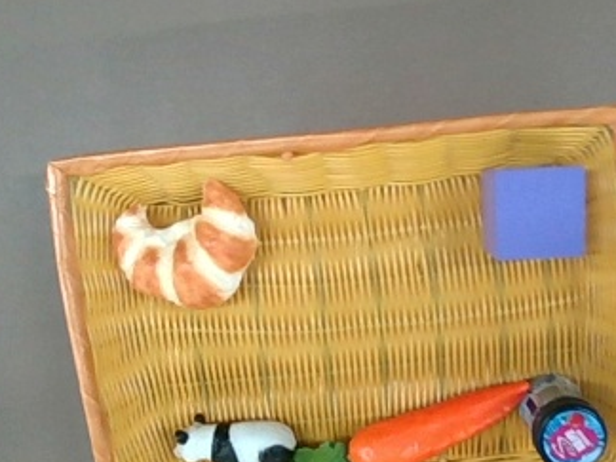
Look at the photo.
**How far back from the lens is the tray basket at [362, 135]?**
Approximately 49.5 cm

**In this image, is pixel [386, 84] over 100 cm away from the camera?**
No

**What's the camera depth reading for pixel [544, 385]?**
Approximately 51.8 cm

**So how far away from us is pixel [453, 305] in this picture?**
Approximately 54.8 cm

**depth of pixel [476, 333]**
Approximately 54.6 cm

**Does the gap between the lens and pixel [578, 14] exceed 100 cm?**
No

